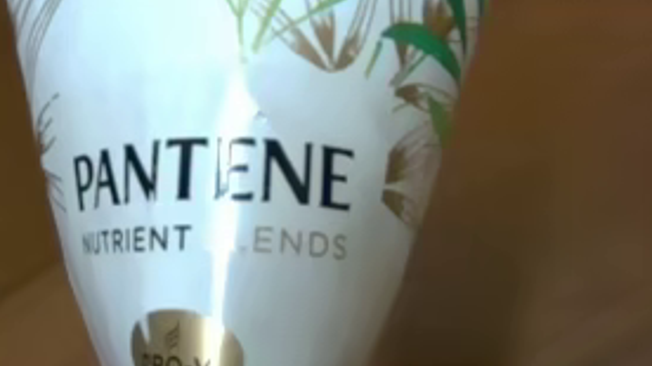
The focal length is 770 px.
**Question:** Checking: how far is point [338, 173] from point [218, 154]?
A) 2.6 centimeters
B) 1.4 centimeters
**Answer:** B) 1.4 centimeters

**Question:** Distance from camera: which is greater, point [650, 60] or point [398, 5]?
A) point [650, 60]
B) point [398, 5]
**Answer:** A) point [650, 60]

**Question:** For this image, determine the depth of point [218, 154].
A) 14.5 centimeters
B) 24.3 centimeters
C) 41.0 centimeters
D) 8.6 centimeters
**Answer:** D) 8.6 centimeters

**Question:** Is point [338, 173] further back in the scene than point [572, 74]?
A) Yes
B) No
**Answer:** B) No

